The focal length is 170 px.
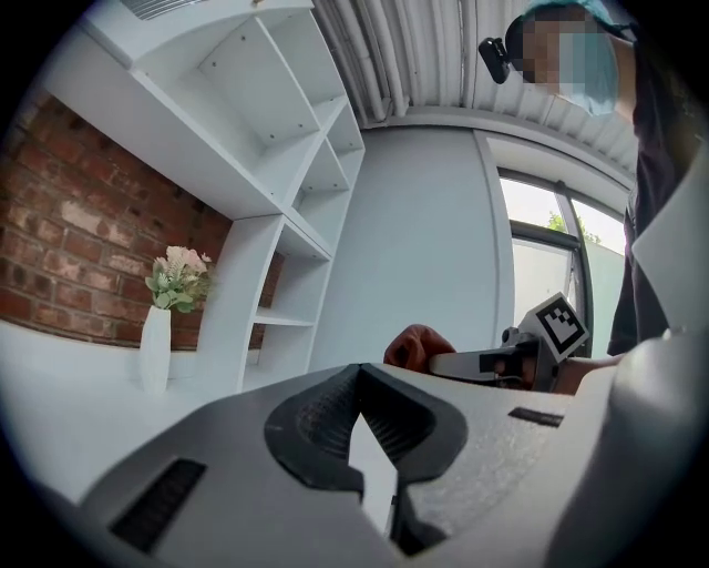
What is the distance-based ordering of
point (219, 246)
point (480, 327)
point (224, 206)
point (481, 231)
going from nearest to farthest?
1. point (224, 206)
2. point (219, 246)
3. point (480, 327)
4. point (481, 231)

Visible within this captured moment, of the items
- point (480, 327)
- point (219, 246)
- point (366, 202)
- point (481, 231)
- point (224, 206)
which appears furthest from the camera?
point (366, 202)

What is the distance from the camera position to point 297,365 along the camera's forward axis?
1.818 ft

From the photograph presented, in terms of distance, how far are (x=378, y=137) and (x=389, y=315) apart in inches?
62.11

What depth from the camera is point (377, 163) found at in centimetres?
114.3

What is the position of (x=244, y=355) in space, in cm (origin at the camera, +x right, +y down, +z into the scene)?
(-24.5, 15.9, 31.0)

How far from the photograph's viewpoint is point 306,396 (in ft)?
0.20

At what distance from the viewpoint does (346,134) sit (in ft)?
2.22

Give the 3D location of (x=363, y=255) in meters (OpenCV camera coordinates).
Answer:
(0.044, -0.157, 0.956)

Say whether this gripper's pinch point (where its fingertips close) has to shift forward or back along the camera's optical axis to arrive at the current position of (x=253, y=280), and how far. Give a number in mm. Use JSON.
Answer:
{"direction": "forward", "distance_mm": 236}

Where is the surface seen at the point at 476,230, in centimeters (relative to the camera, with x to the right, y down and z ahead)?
(68.4, -29.9, 80.8)

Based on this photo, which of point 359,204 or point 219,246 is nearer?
point 219,246

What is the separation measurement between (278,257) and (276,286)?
0.13m

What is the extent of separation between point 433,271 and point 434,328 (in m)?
0.29

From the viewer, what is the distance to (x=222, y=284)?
0.38m

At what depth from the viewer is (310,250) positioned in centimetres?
54.8

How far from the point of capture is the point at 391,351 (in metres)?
0.20

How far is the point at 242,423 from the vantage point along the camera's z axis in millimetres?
38

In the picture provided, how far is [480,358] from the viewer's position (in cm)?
14.4

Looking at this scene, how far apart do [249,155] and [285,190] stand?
29.2 cm

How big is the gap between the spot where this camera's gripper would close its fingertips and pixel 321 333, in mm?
857

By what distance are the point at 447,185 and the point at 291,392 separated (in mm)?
1262

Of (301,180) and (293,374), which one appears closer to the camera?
(301,180)

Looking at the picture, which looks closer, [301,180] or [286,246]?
[301,180]

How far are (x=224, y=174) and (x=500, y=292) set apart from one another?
1.12 meters

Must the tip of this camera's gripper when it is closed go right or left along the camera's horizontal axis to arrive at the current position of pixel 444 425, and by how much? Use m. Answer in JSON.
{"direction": "right", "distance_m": 0.021}

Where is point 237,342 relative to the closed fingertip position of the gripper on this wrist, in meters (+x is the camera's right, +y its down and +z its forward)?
(-0.273, 0.079, 0.208)
